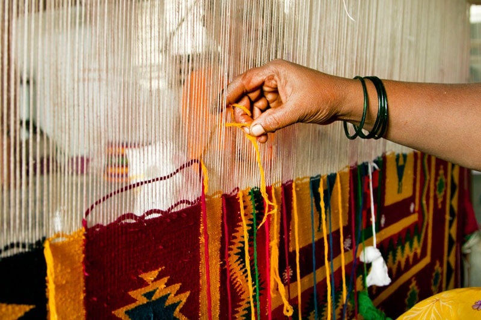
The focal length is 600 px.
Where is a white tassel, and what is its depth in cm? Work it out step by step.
Location: (374, 252)
Edge pixels: (370, 163), (377, 284)
Size in pixels = √((377 − 370)² + (284 − 163)²) = 121 px
Real size ≈ 17.0 cm
Distance = focal length × real size / size in pixels = 600 × 17.0 / 121 = 84.3 cm
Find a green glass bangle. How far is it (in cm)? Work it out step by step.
Location: (363, 117)
Edge pixels: (352, 139), (364, 79)
Size in pixels = √((364 − 352)² + (139 − 79)²) = 61 px
Real size ≈ 6.5 cm
Distance = focal length × real size / size in pixels = 600 × 6.5 / 61 = 63.9 cm
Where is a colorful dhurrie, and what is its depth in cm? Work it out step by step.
Location: (282, 248)
Edge pixels: (86, 278), (456, 221)
Size in pixels = √((456 − 86)² + (278 − 221)²) = 374 px
Real size ≈ 44.7 cm
Distance = focal length × real size / size in pixels = 600 × 44.7 / 374 = 71.7 cm
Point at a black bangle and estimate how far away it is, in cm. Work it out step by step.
Location: (380, 116)
Edge pixels: (367, 138), (379, 78)
Size in pixels = √((379 − 367)² + (138 − 78)²) = 61 px
Real size ≈ 6.4 cm
Distance = focal length × real size / size in pixels = 600 × 6.4 / 61 = 63.0 cm
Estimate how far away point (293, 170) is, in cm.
72.1
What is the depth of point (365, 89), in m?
0.63
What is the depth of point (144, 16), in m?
0.56
